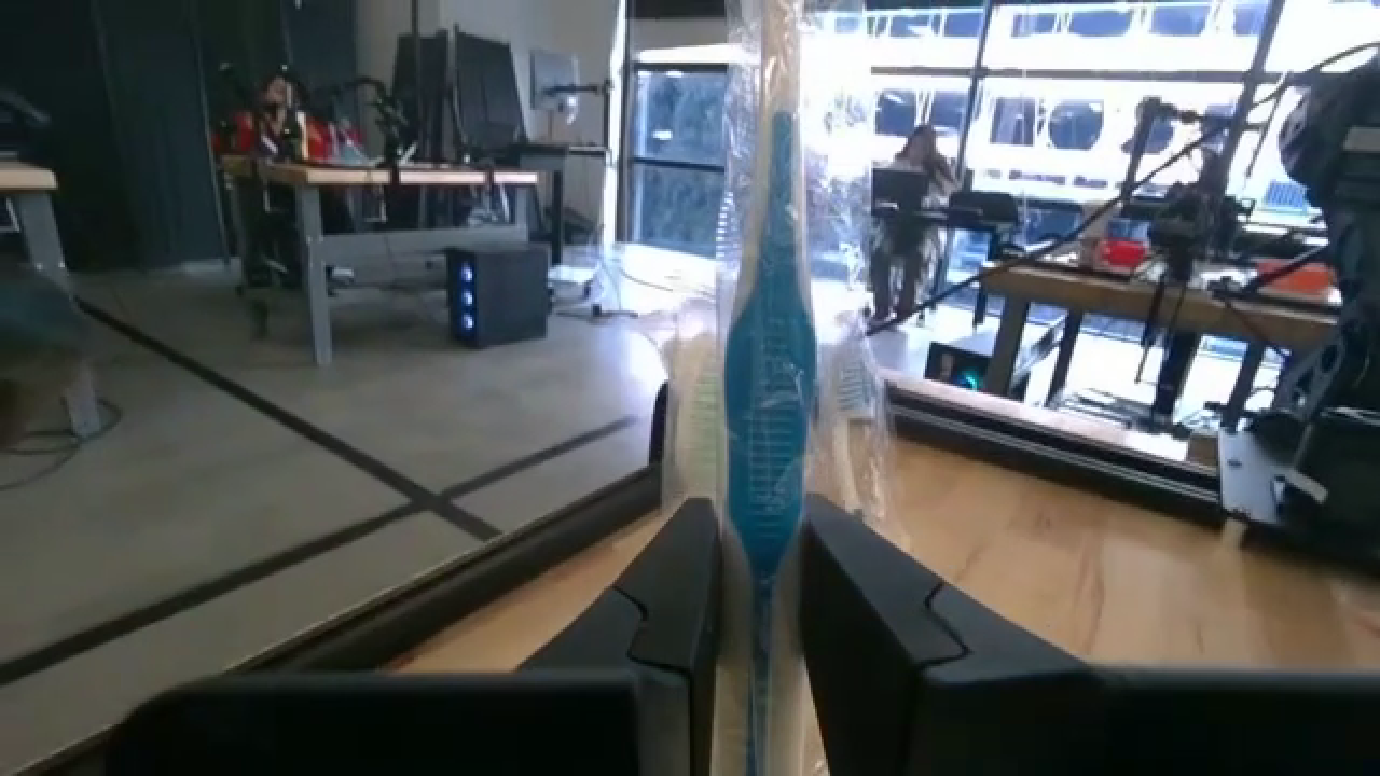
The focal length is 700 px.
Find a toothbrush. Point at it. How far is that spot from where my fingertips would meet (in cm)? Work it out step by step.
Where the fingertips would meet: at (759, 516), depth ≈ 11.0 cm
Toothbrush: at (768, 352), depth ≈ 8.4 cm
Forward = object depth - fingertip depth = 8.4 - 11.0 = -2.6 cm
Right of the fingertips ≈ -0.1 cm
Down from the fingertips ≈ -2.4 cm
Total distance = √(forward² + right² + down²) = √((-2.6)² + (-0.1)² + (-2.4)²) = 3.5 cm
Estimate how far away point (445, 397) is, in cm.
286.8
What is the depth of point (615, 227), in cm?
543.4
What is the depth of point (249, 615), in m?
1.552
